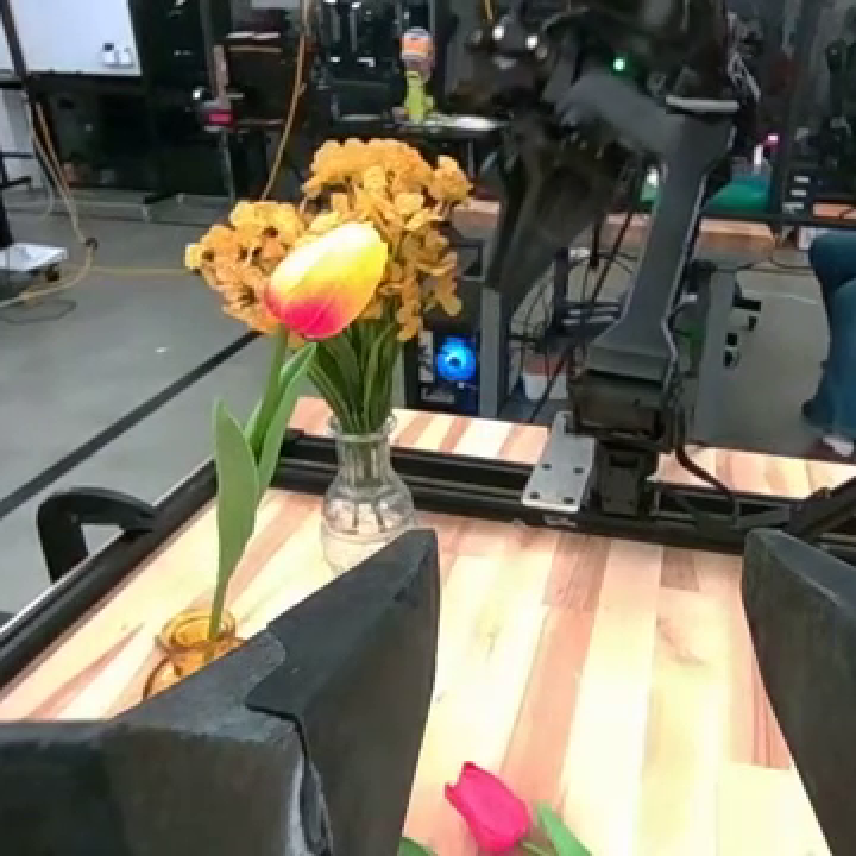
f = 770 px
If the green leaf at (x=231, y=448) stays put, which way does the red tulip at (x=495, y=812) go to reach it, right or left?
left
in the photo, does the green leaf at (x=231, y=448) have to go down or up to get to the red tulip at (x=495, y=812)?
down
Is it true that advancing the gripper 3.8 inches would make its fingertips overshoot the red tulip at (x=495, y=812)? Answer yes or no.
No
